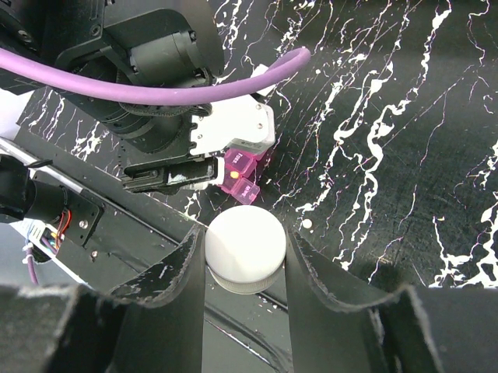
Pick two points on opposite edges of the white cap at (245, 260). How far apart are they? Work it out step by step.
True span ≈ 3.9 cm
Opposite edges: (245, 206), (245, 293)
Span in the image = 293 - 206 = 87 px
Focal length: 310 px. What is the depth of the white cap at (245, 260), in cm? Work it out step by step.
Depth = focal length · true span / span in the image = 310 · 3.9 / 87 = 13.9 cm
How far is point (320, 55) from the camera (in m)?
0.42
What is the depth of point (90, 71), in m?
0.19
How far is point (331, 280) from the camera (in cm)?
8.5
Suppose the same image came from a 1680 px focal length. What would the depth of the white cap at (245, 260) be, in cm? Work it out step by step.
Depth = focal length · true span / span in the image = 1680 · 3.9 / 87 = 75.3 cm
